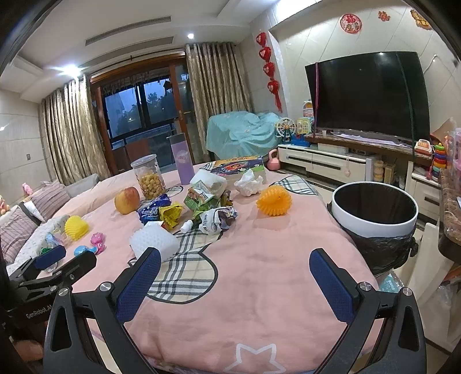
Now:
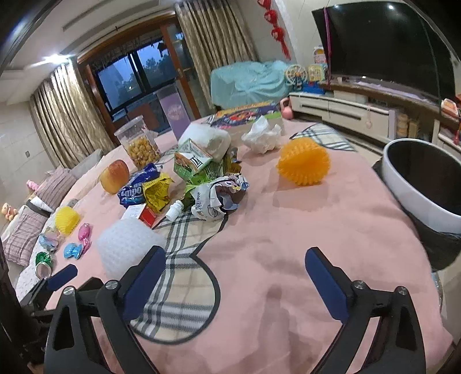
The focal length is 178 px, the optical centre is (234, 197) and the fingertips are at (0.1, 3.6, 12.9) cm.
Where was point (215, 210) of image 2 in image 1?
[216, 226]
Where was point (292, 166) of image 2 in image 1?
[266, 203]
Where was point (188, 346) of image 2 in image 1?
[195, 303]
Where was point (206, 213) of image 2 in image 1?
[209, 228]
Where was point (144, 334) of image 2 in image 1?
[162, 299]
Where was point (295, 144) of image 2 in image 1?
[269, 189]
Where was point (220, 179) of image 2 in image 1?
[220, 208]
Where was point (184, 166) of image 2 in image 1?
[194, 199]
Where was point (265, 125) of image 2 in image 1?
[251, 175]
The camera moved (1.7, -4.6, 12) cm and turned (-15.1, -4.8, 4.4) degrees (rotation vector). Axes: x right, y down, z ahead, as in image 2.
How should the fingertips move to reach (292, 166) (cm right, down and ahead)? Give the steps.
In image 1: (266, 203)
Lens distortion: small
Corrected for the turn = (266, 203) rotated by (15.1, 4.8, -4.4) degrees = (281, 152)
Disparity in y = 152 - 166 = -14 px
Pixels from centre = 152 - 197 = -45 px
Depth = (focal length × move down - pixels from centre × move ahead) / disparity = (178 × (-4.6) - (-45) × 12) / (-14) = (-818.8 - (-540)) / (-14) = -278.8 / (-14) = 19.9 cm
Right of the camera ≈ 6.9 cm
Down from the camera ≈ -3.7 cm
Offset = (right, down, depth) - fingertips = (6.9, -3.7, 19.9) - (0.1, 3.6, 12.9) = (6.8, -7.3, 7.0) cm
Between the fingers? no
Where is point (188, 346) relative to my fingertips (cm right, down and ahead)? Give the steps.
In image 1: (195, 303)
Lens distortion: too large to triangulate
Depth ≈ 10.9 cm
Right of the camera ≈ -4.0 cm
Down from the camera ≈ 12.9 cm
Offset = (right, down, depth) - fingertips = (-4.0, 12.9, 10.9) - (0.1, 3.6, 12.9) = (-4.1, 9.3, -2.0) cm
Between the fingers? no
